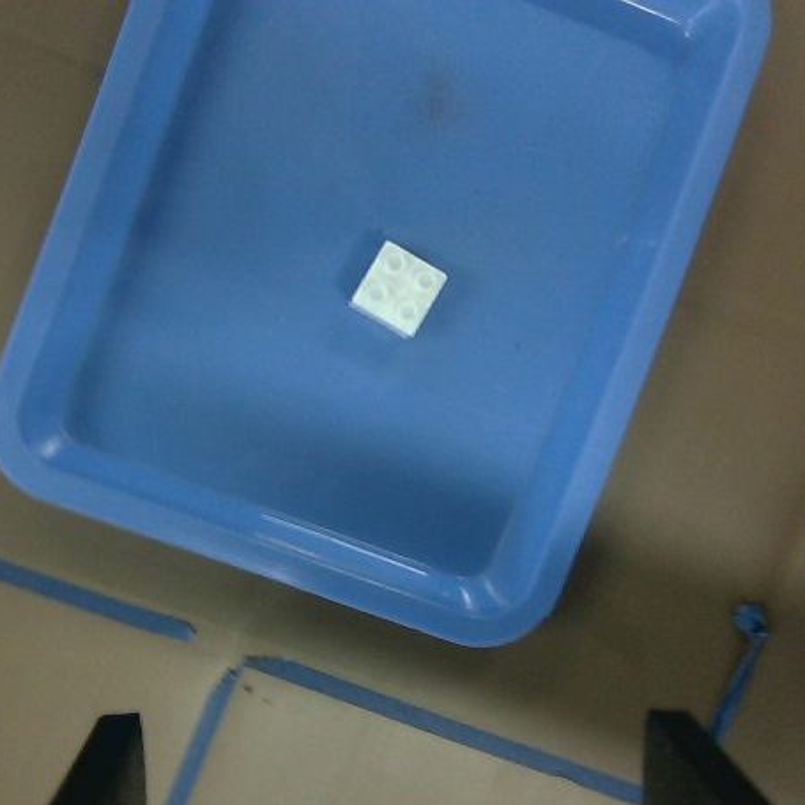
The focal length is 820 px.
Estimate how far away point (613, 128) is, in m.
0.404
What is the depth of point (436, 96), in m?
0.395
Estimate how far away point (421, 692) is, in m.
0.418
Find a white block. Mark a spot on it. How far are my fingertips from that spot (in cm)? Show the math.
Where the fingertips would meet: pixel (397, 721), depth ≈ 16.0 cm
White block: pixel (402, 283), depth ≈ 38.4 cm
Forward = object depth − fingertip depth = 38.4 − 16.0 = 22.4 cm
Right of the fingertips ≈ 1.9 cm
Down from the fingertips ≈ -12.4 cm
Distance = √(forward² + right² + down²) = √(22.4² + 1.9² + (-12.4)²) = 25.7 cm
